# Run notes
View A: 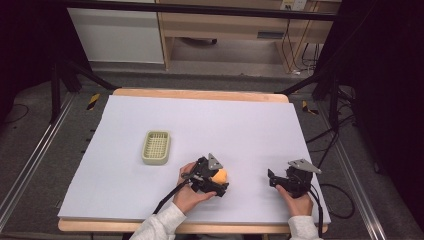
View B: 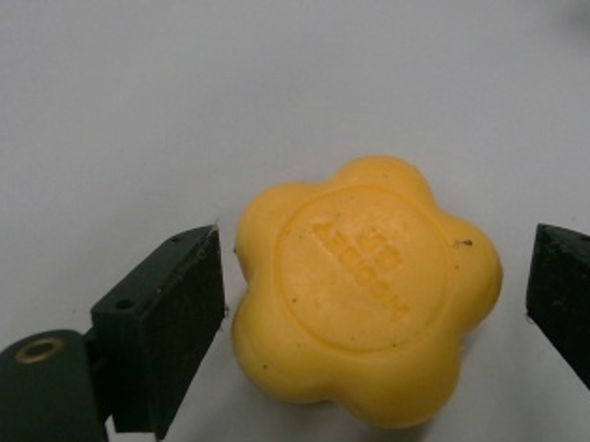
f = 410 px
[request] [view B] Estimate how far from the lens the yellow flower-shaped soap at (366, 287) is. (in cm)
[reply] 8.5 cm
